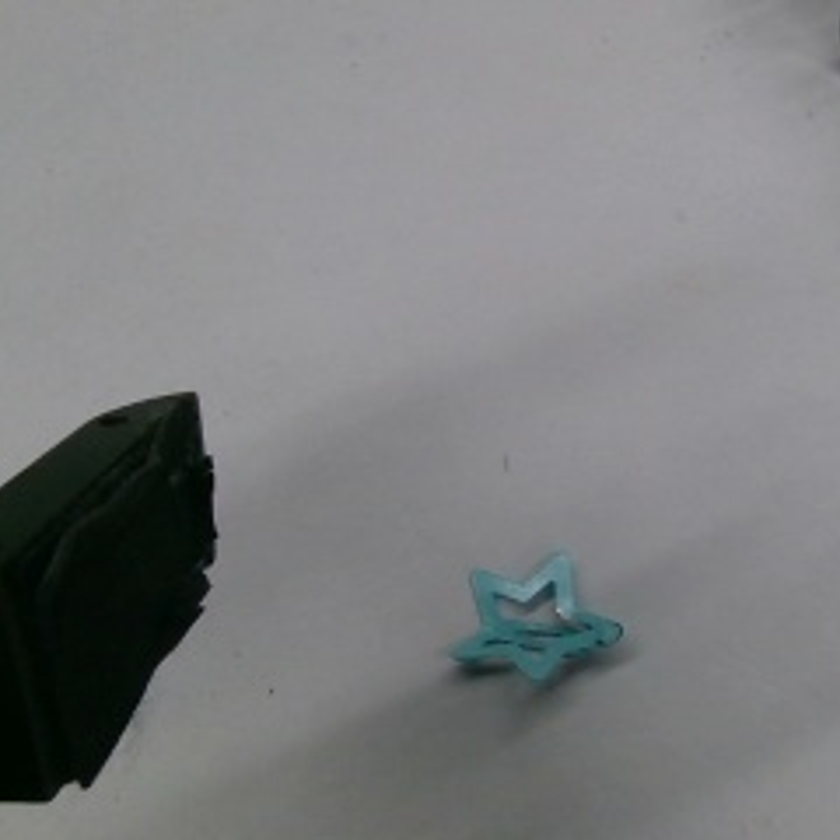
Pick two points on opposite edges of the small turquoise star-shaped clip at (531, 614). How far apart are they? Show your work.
Physical size ≈ 1.9 cm
Edges: (524, 579), (544, 679)
Size in pixels = sqrt((544 - 524)^2 + (679 - 579)^2) = 102 px
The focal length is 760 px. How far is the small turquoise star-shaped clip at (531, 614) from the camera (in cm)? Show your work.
Depth = focal length * physical size / size in pixels = 760 * 1.9 / 102 = 14.2 cm
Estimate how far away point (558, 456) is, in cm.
15.9
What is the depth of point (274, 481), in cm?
16.0
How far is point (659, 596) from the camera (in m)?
0.15
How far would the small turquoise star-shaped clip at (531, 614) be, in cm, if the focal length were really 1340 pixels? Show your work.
Depth = focal length * physical size / size in pixels = 1340 * 1.9 / 102 = 25.0 cm
